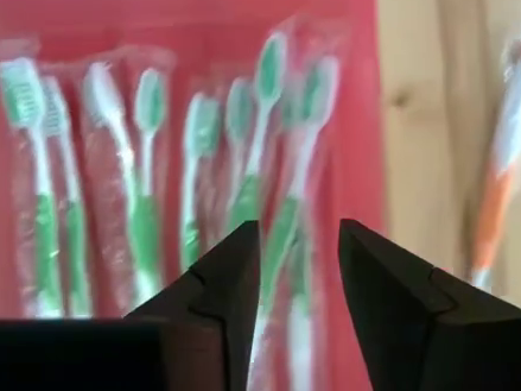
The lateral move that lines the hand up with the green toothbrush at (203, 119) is 5 cm left.
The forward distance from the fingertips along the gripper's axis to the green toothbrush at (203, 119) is 10 cm.
